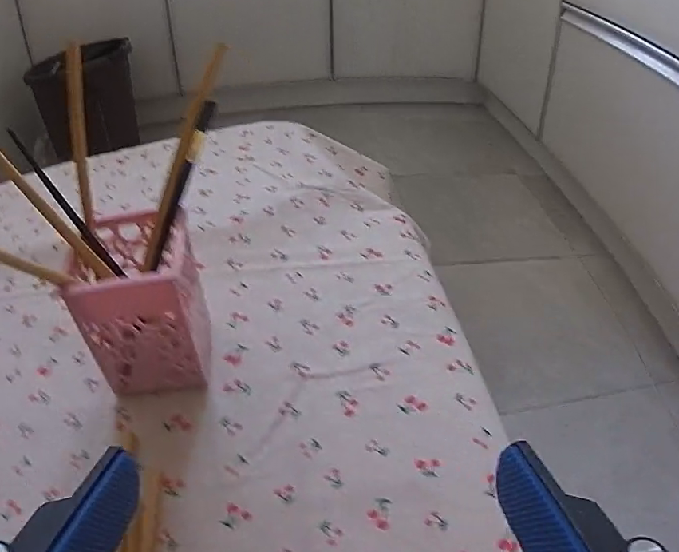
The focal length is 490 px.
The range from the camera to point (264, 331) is 0.356 m.
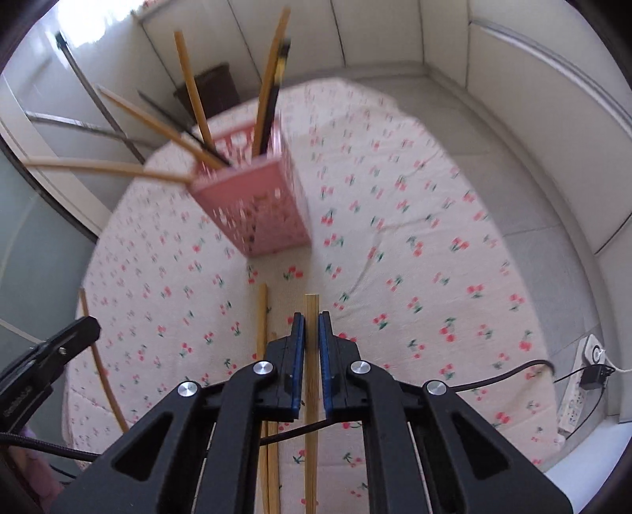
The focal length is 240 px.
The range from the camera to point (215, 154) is 0.180 m.
